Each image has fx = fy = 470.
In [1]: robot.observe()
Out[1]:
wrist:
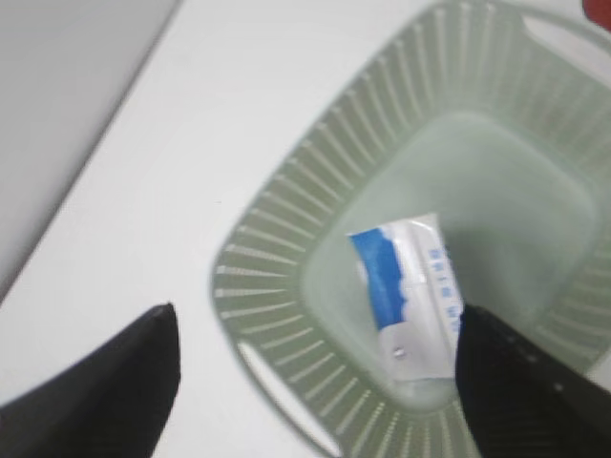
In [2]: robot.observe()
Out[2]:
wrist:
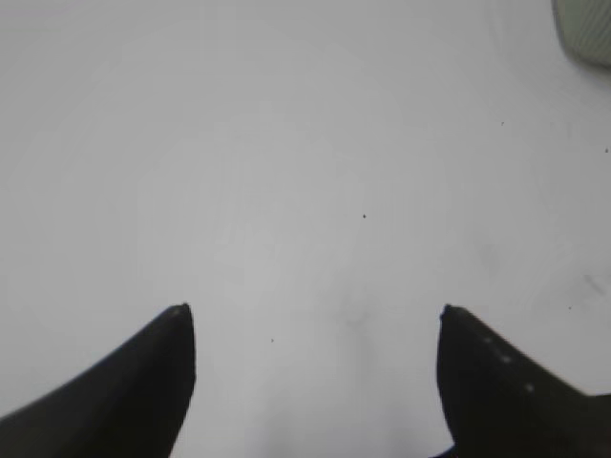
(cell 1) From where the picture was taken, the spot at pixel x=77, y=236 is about 0.348 m away.
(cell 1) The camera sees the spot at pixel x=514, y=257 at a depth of 0.271 m.
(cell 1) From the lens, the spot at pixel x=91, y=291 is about 0.338 m away.
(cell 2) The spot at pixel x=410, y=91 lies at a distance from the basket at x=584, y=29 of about 0.153 m.
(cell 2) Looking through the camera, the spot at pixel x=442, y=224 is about 0.350 m away.
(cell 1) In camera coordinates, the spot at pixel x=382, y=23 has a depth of 0.312 m.
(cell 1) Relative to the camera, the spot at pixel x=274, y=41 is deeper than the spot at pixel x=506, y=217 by 0.055 m.
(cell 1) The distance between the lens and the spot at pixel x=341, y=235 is 0.300 m.
